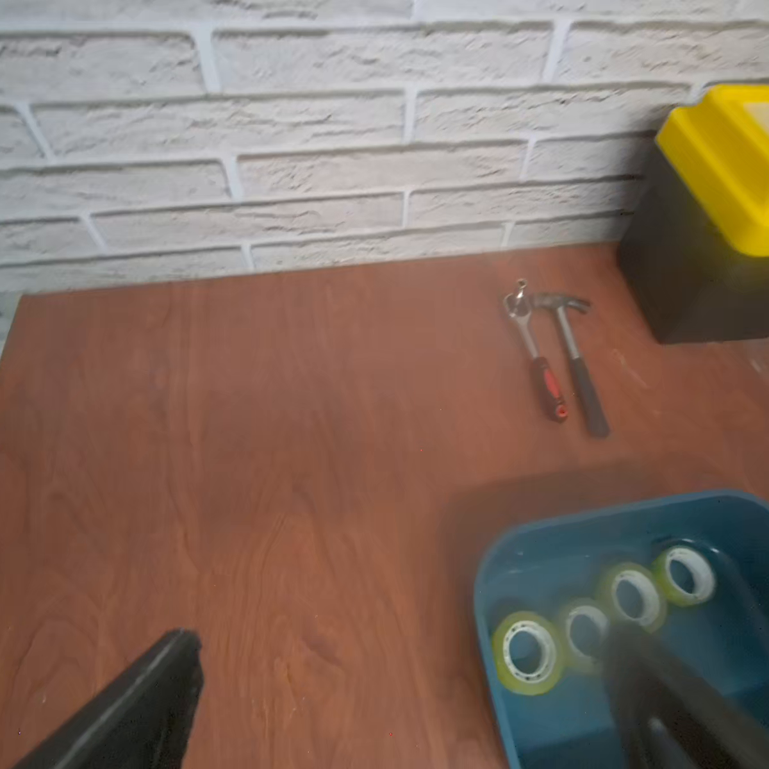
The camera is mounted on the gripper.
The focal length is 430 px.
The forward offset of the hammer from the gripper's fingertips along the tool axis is 0.41 meters.
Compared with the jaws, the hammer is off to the right.
